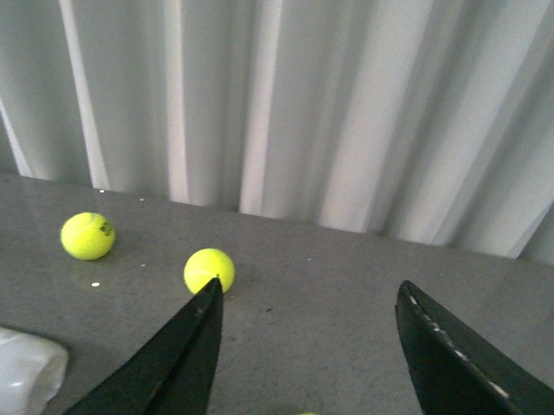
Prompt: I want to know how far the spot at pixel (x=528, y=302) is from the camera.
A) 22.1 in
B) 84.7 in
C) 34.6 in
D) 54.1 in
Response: A

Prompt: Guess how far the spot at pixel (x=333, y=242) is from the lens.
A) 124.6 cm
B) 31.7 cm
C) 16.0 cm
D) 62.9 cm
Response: D

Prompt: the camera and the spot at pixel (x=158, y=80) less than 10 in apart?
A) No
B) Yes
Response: A

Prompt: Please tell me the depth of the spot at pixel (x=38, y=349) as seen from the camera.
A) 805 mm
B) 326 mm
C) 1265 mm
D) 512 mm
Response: B

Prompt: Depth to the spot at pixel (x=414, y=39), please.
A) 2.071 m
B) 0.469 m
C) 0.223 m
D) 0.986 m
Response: B

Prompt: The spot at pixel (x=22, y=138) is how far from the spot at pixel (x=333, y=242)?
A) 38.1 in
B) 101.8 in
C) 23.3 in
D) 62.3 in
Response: C

